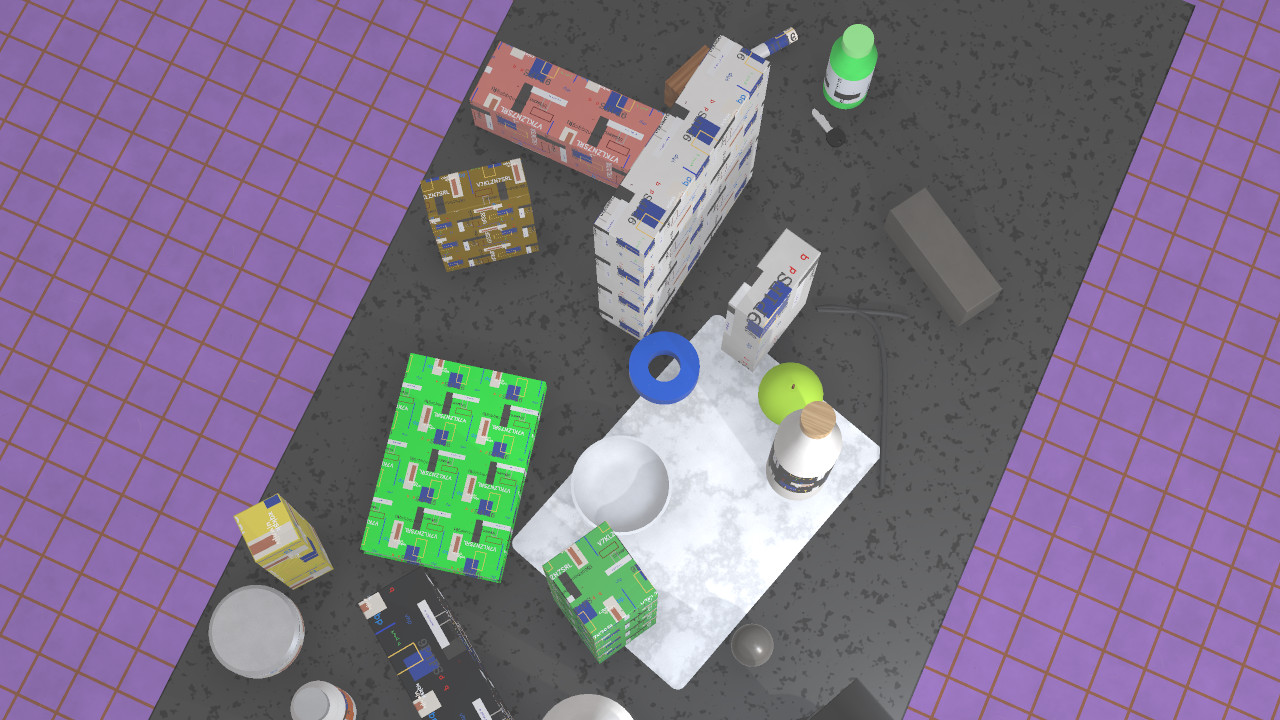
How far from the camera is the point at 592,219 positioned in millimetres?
1898

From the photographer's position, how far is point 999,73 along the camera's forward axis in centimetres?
193.8

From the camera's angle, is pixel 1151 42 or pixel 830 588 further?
pixel 1151 42

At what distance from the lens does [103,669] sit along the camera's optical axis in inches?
100.79

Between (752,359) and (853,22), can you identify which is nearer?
(752,359)

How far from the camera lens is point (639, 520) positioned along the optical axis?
1811 millimetres

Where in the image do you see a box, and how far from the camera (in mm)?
(680,188), 1603 mm

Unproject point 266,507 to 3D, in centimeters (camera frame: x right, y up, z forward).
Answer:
(-32.4, -12.8, 163.7)

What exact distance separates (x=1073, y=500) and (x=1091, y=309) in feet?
0.913

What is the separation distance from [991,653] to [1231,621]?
13.08 inches

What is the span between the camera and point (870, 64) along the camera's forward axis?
184.0cm

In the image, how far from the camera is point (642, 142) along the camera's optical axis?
184.4cm

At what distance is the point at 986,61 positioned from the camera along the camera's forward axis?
194.1 cm

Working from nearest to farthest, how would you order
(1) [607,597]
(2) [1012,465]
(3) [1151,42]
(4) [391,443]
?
(1) [607,597] < (4) [391,443] < (3) [1151,42] < (2) [1012,465]

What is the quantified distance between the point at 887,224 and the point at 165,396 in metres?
1.213

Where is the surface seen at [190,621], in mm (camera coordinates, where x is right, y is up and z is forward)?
(-613, -357, 2576)

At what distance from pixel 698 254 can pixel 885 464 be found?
277 millimetres

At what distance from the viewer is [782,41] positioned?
1932 millimetres
